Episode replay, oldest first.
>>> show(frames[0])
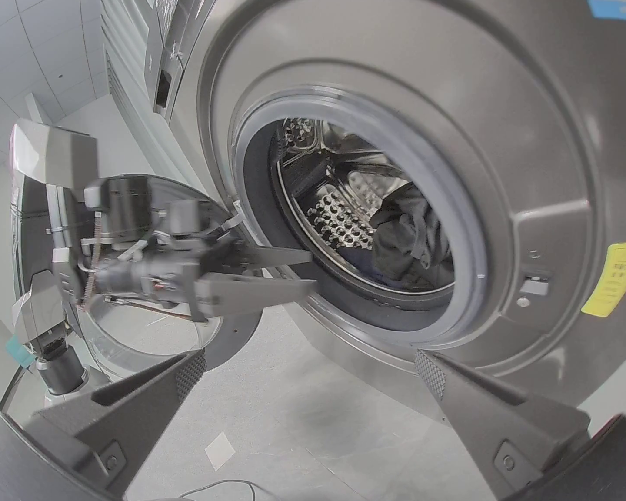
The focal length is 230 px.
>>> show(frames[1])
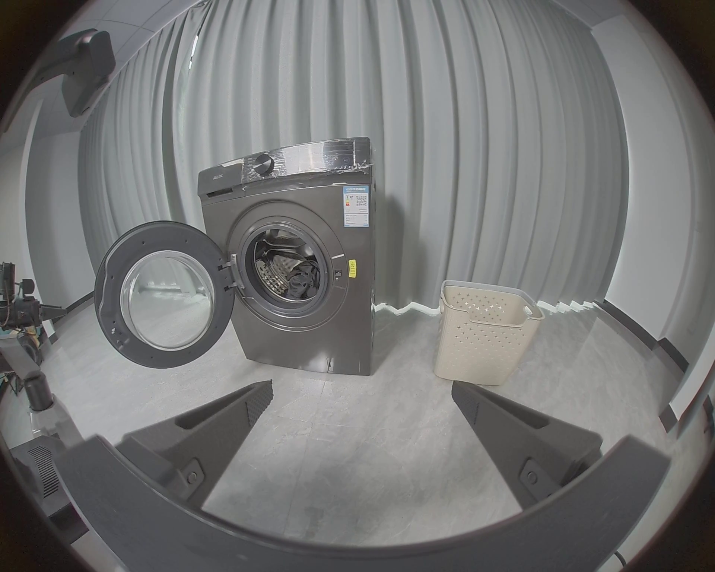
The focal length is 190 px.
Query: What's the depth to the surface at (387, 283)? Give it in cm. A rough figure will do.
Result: 121 cm
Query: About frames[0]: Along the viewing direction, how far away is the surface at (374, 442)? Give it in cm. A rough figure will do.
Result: 41 cm
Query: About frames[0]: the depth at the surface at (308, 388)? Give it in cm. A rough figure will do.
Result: 60 cm
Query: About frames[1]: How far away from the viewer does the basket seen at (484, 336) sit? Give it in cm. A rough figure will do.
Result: 59 cm
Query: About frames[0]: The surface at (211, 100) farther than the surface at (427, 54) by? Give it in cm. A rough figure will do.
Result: 14 cm
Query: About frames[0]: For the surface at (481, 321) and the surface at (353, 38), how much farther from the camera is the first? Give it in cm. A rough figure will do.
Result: 7 cm
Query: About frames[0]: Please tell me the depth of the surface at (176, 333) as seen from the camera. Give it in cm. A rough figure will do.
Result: 42 cm
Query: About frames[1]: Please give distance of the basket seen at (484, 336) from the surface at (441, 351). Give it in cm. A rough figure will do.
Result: 17 cm
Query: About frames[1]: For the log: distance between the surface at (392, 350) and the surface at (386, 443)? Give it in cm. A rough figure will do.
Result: 45 cm
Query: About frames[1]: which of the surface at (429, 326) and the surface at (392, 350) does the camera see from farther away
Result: The surface at (429, 326)
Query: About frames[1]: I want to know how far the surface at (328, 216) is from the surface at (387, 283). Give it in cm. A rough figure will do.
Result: 77 cm
